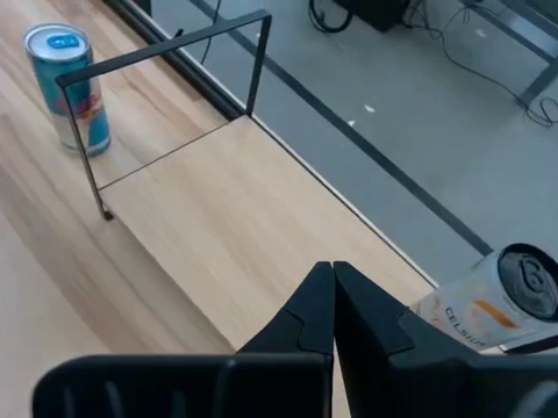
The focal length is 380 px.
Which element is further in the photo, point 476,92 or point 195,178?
point 476,92

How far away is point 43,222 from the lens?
1.302ft

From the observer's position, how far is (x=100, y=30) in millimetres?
565

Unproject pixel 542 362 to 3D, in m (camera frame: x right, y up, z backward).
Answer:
(0.025, -0.015, -0.034)

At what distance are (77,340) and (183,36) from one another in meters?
0.282

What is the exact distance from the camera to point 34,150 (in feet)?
1.438

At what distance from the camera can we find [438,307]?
0.953 feet

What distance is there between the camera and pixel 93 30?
56.2 centimetres

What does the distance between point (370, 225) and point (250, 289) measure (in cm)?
17.8

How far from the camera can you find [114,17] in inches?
23.12

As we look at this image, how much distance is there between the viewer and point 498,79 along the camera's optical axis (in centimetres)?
239.7

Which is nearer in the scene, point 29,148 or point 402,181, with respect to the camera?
point 29,148

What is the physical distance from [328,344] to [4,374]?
369mm

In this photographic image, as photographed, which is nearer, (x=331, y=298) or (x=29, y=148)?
(x=331, y=298)

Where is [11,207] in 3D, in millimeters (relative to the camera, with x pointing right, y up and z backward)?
(-272, 2, -398)

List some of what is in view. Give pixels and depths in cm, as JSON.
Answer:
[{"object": "shelf", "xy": [245, 221], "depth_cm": 39.6}]

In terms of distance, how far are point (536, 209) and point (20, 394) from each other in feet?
7.040

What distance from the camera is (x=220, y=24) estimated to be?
34.0 cm
